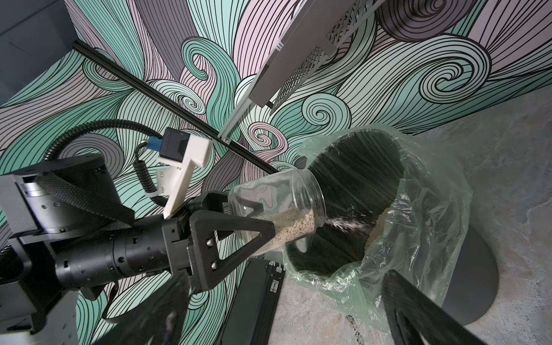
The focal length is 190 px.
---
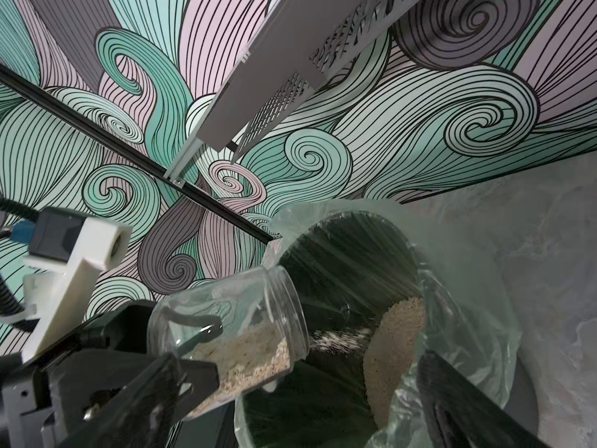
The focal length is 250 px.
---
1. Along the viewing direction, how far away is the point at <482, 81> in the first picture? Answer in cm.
37.9 cm
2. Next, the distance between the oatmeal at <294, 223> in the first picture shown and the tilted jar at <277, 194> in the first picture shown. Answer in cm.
3.8 cm
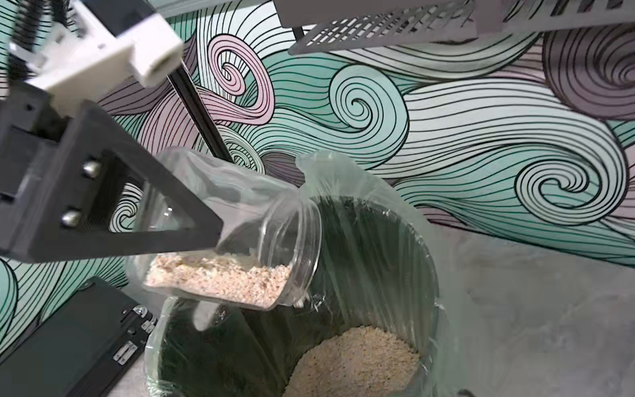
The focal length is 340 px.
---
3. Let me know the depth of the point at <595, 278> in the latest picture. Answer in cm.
43.4 cm
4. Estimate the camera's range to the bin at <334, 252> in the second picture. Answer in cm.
29.3 cm
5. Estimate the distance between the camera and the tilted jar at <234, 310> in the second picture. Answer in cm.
18.4 cm
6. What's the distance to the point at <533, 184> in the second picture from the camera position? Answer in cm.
36.6 cm
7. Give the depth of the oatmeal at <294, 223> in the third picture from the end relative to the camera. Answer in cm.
22.7 cm
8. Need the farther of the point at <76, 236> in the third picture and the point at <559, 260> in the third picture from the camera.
the point at <559, 260> in the third picture
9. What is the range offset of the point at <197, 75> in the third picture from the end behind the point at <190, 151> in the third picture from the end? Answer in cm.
40.9 cm
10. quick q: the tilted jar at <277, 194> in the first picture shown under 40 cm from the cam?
yes
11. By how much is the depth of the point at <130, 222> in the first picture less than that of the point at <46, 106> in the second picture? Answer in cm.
39.1 cm
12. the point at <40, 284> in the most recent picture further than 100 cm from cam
no
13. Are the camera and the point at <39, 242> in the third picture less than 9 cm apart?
no
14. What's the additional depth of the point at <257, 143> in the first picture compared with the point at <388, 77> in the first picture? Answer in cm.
40.2 cm
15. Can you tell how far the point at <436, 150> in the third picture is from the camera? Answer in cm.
52.4 cm
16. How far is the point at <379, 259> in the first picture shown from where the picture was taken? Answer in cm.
16.8 cm
